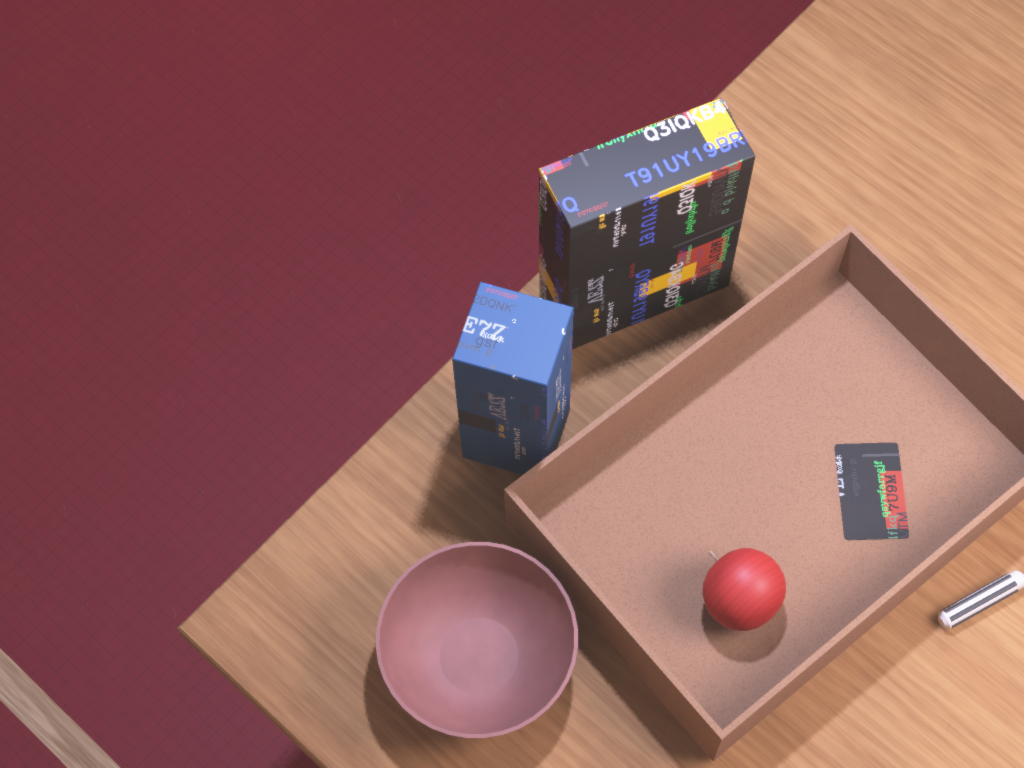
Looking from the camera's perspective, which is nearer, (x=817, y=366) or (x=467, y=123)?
(x=817, y=366)

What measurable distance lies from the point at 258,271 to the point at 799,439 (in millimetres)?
986

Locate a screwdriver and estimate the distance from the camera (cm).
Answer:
(981, 599), 145.6 cm

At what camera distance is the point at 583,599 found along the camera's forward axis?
144.7cm

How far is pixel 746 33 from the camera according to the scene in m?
2.451

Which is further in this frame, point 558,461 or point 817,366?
point 817,366

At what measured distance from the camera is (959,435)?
1530mm

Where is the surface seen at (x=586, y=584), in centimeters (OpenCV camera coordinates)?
(5.8, 15.7, 140.6)

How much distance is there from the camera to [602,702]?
144.3cm

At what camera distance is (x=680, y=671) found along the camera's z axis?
144.9 centimetres

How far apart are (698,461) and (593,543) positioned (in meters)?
0.116

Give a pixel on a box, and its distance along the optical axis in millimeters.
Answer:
(643,220), 1409 millimeters

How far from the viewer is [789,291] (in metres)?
1.541

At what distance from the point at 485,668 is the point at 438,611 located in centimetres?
6.0

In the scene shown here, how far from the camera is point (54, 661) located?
6.904ft

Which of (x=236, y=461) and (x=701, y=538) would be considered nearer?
(x=701, y=538)

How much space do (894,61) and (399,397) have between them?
2.645 feet

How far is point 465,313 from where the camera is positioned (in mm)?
2283

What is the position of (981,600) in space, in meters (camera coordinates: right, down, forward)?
(0.380, 0.175, 1.456)
